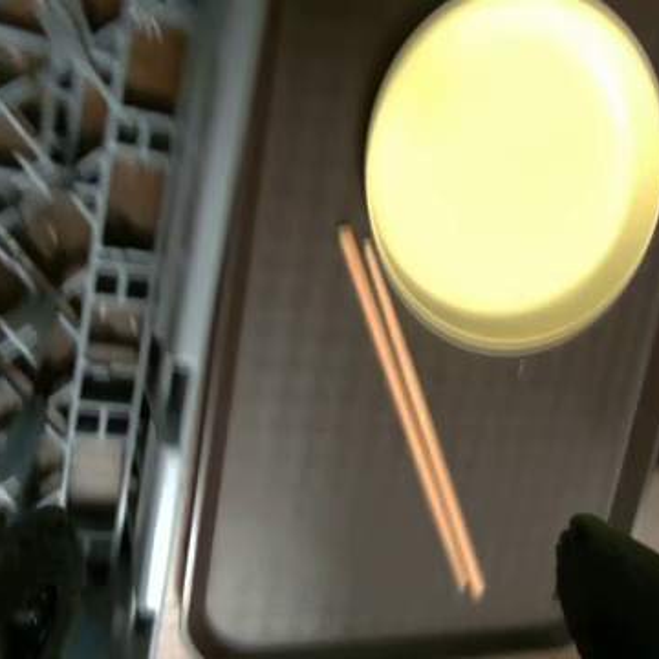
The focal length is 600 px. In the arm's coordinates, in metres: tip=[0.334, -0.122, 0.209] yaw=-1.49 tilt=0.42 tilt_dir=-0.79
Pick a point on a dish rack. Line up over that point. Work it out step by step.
Dish rack: at (8, 200)
Spot straight below the gripper: (205, 366)
Gap right in the image ≈ -0.070 m
Gap up in the image ≈ 0.057 m
Image right, in the arm's axes = (cos(yaw), sin(yaw)) = (cos(-1.49), sin(-1.49)) = (0.081, -0.997)
Image up, in the arm's axes = (-sin(yaw), cos(yaw)) = (0.997, 0.081)
Move = gap right × image right + gap up × image up = -0.070 × (0.081, -0.997) + 0.057 × (0.997, 0.081) = (0.051, 0.074) m
Target = tip + move = (0.334, -0.122) + (0.051, 0.074) = (0.385, -0.048) m
Length of the move = √(0.051² + 0.074²) = 0.090 m
Lined up already (within 0.02 m)? 0.090 ≥ 0.02, so no
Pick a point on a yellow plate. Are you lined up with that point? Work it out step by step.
Yellow plate: at (517, 165)
Spot straight below the gripper: (205, 366)
Gap right in the image ≈ 0.187 m
Gap up in the image ≈ 0.080 m
Image right, in the arm's axes = (cos(yaw), sin(yaw)) = (cos(-1.49), sin(-1.49)) = (0.081, -0.997)
Image up, in the arm's axes = (-sin(yaw), cos(yaw)) = (0.997, 0.081)
Move = gap right × image right + gap up × image up = 0.187 × (0.081, -0.997) + 0.080 × (0.997, 0.081) = (0.095, -0.180) m
Target = tip + move = (0.334, -0.122) + (0.095, -0.180) = (0.429, -0.302) m
Length of the move = √(0.095² + (-0.180)²) = 0.204 m
Lined up (within 0.02 m)? 0.204 ≥ 0.02, so no
